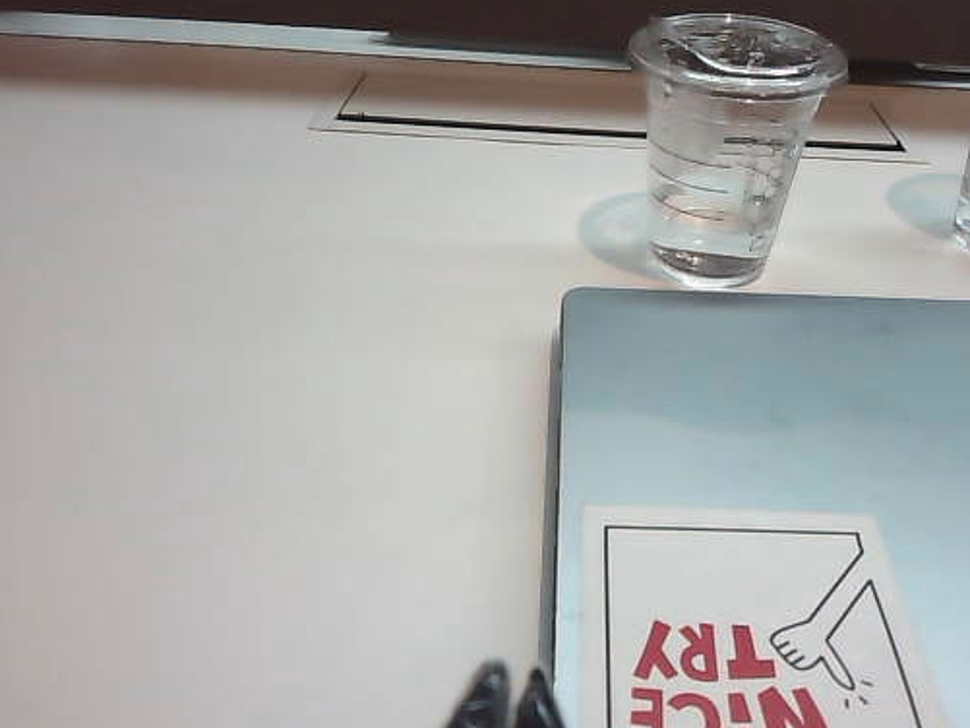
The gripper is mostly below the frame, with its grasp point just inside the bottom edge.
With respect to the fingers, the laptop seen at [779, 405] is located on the right.
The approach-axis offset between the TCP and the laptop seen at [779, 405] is 20 centimeters.
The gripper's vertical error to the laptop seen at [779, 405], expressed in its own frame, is 9 centimeters down.
